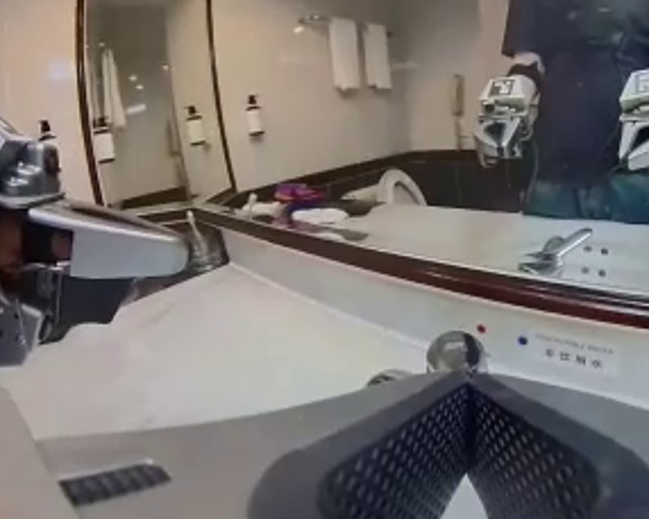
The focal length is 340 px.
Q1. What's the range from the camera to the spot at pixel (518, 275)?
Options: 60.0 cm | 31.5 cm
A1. 31.5 cm

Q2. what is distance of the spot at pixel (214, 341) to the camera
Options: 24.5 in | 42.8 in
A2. 24.5 in

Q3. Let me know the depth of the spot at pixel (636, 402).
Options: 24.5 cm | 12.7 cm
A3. 24.5 cm

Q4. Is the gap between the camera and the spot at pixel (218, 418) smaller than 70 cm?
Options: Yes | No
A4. Yes

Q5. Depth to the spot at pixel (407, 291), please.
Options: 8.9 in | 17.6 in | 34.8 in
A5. 17.6 in

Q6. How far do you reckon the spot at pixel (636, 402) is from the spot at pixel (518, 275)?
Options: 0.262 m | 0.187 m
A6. 0.187 m

